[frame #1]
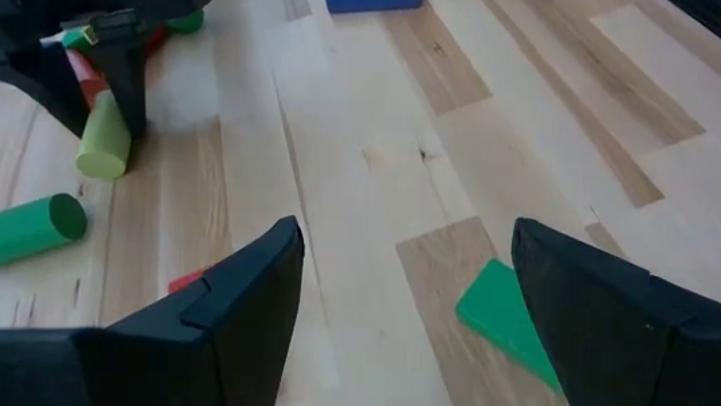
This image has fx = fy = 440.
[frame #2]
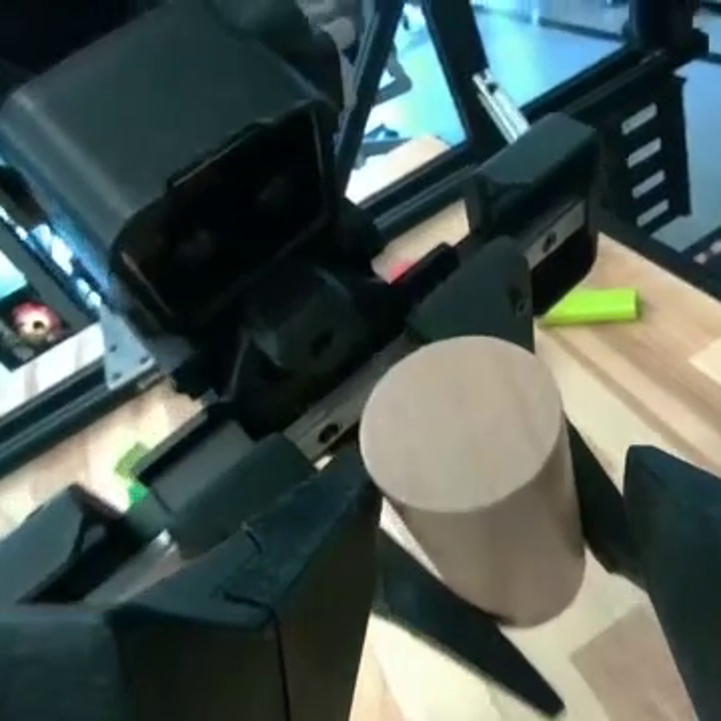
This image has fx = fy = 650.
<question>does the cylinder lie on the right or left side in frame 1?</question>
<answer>Left</answer>
